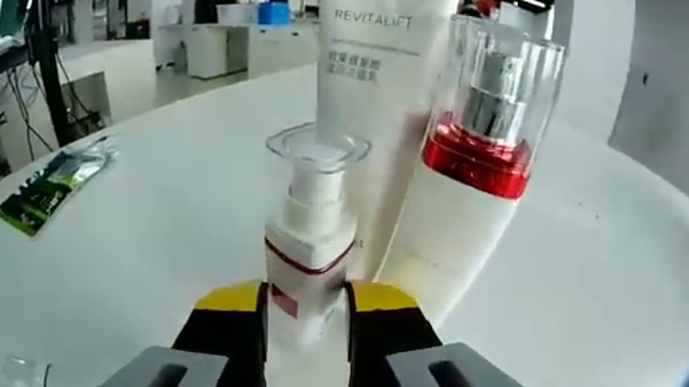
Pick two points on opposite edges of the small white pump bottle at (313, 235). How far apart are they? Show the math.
True size: about 3.1 cm
Edges: (266, 228), (354, 242)
Apparent size = sqrt((354 - 266)^2 + (242 - 228)^2) = 89 px
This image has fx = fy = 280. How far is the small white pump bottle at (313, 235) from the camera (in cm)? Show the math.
Depth = focal length * true size / apparent size = 280 * 3.1 / 89 = 9.8 cm
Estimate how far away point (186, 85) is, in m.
3.256
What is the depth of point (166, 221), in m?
0.216
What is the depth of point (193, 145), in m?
0.338
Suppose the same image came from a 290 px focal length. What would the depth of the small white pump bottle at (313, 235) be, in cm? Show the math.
Depth = focal length * true size / apparent size = 290 * 3.1 / 89 = 10.1 cm
